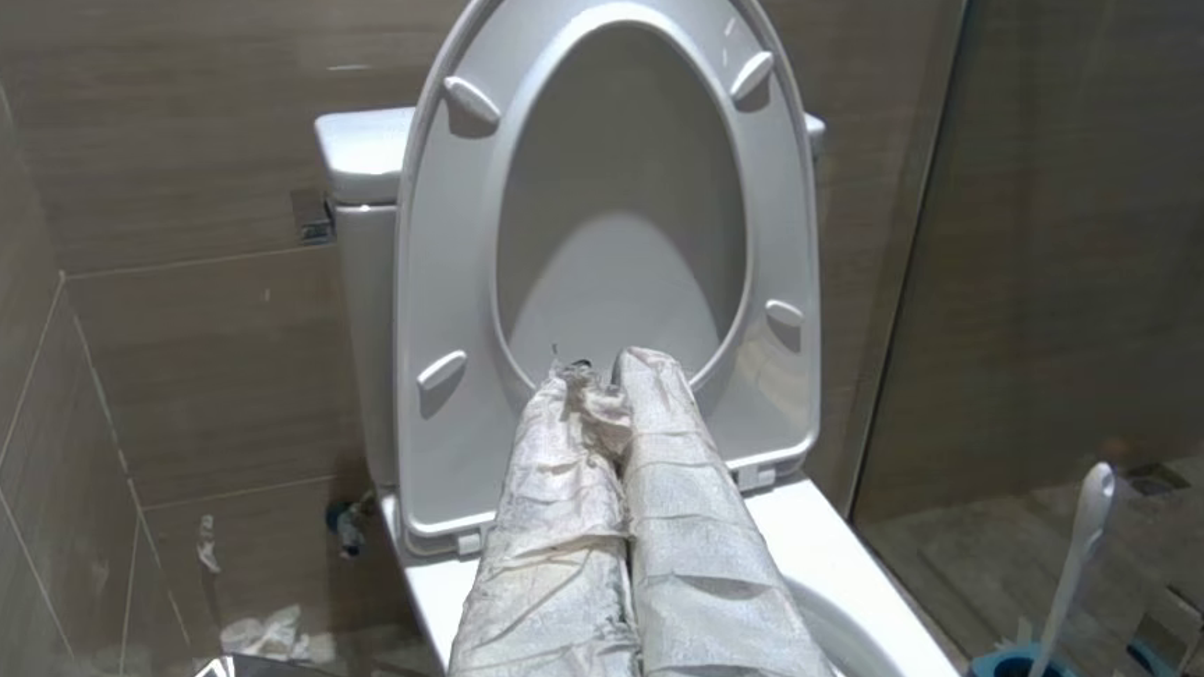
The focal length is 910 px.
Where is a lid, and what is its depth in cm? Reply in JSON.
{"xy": [605, 188], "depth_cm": 73.0}
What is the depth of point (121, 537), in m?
1.008
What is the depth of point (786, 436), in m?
0.850
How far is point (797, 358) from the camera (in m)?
0.816
